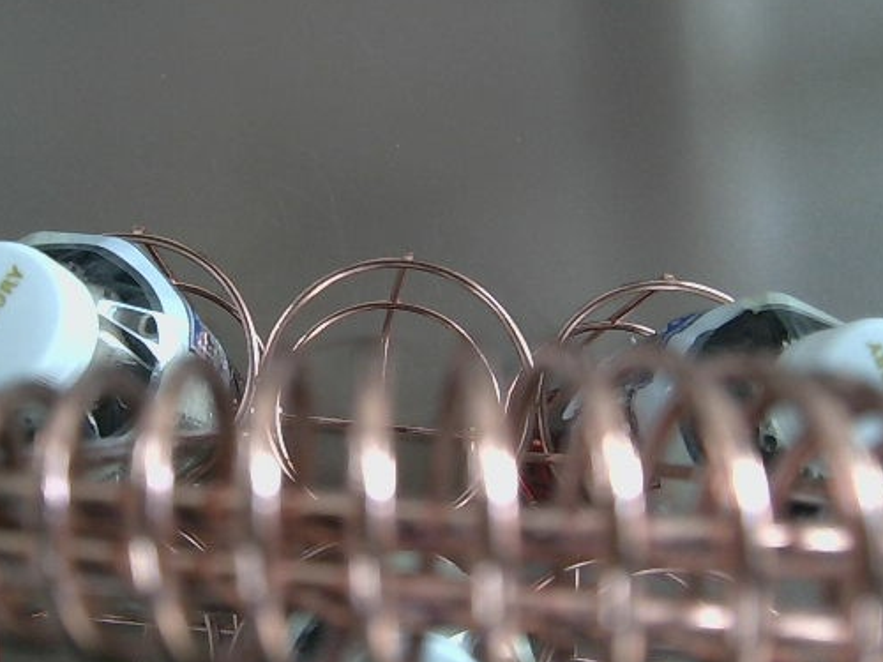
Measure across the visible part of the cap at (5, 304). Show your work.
True span ≈ 2.8 cm
Opposite edges: (5, 242), (5, 385)
Span in the image = 385 - 242 = 143 px
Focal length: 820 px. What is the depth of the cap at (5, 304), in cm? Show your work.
Distance = focal length × true span / span in the image = 820 × 2.8 / 143 = 16.1 cm
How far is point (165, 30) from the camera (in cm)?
41.6
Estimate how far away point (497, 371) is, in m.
0.374
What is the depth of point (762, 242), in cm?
39.5
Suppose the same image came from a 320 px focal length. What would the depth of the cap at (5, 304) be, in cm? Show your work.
Distance = focal length × true span / span in the image = 320 × 2.8 / 143 = 6.3 cm
